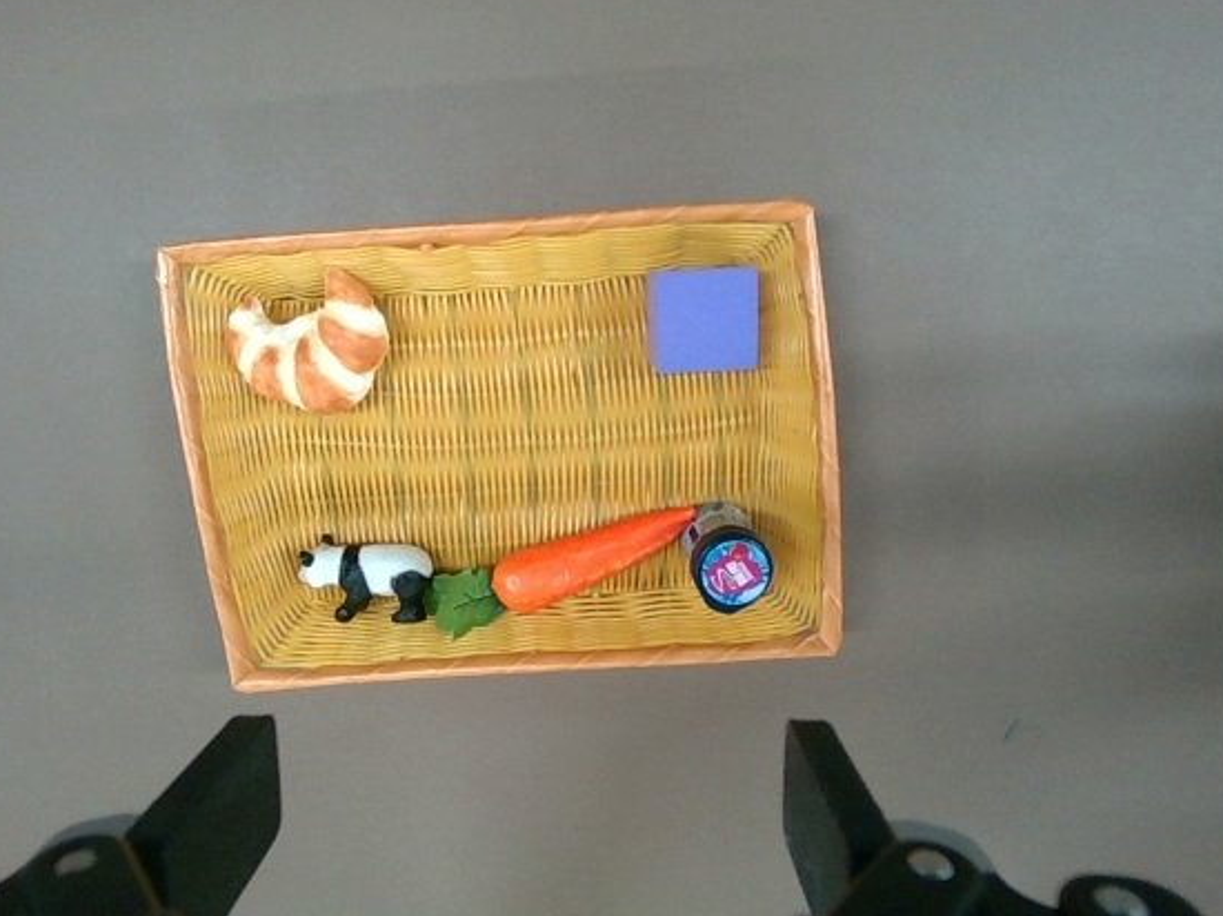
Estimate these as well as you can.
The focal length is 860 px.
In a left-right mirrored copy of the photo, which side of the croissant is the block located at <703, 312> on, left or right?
left

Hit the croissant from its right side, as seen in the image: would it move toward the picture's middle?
no

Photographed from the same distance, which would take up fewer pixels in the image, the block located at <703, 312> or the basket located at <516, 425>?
the block

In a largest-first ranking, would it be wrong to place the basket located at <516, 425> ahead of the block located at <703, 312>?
no

